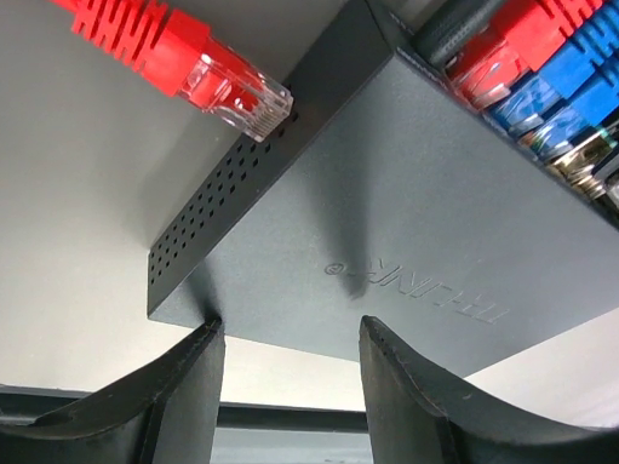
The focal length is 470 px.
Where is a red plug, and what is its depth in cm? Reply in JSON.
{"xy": [165, 45], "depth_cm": 8.7}
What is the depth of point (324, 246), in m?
0.12
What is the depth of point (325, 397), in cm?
29.4
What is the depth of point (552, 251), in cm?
13.9
